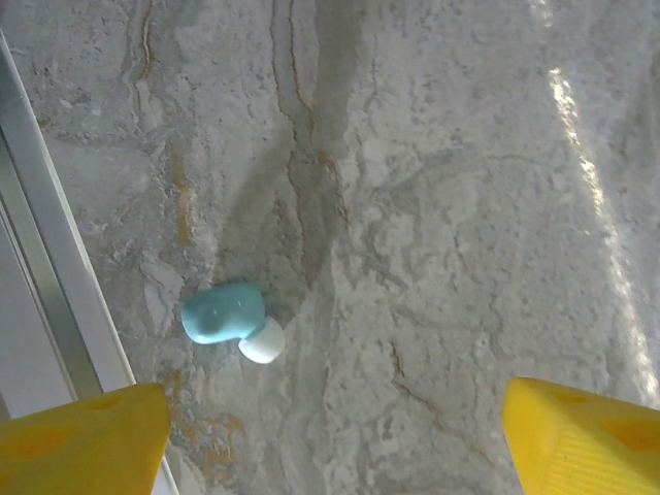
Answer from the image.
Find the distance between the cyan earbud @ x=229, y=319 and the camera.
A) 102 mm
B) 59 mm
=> A) 102 mm
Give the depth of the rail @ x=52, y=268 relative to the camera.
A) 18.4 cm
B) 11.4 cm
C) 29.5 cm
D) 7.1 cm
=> B) 11.4 cm
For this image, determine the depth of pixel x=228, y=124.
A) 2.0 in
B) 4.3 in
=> B) 4.3 in
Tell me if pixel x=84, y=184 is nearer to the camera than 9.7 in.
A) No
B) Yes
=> B) Yes
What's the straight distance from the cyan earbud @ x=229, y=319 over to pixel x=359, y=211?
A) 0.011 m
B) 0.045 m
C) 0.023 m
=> B) 0.045 m
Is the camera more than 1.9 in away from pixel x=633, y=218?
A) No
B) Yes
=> B) Yes
